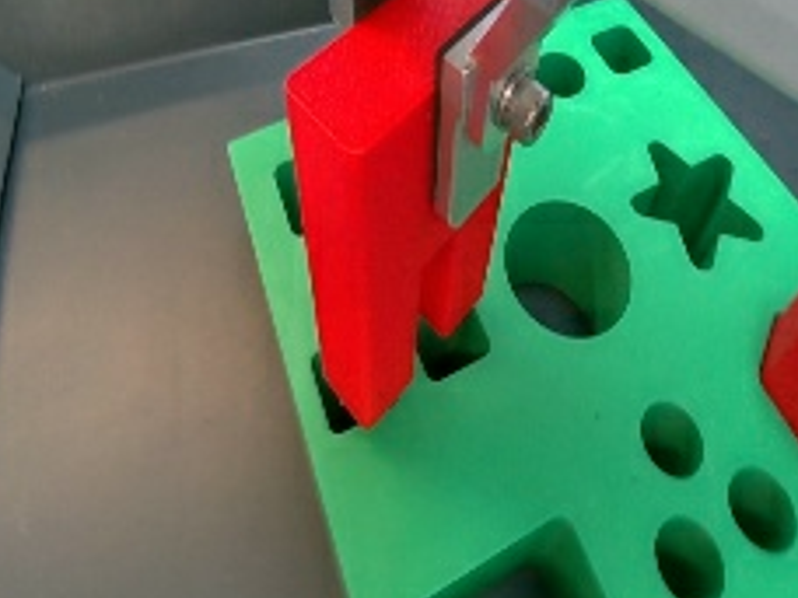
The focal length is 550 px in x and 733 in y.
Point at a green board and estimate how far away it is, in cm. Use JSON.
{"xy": [593, 487], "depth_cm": 18.7}
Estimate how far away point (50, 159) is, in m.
0.319
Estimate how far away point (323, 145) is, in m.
0.126
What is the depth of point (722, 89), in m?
0.349
